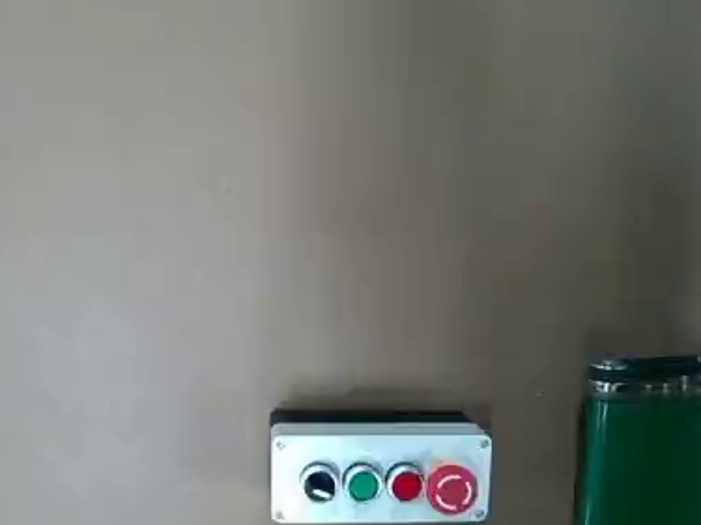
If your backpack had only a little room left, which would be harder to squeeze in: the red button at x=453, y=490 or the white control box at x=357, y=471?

the white control box

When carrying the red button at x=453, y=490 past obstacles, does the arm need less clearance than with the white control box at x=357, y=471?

yes

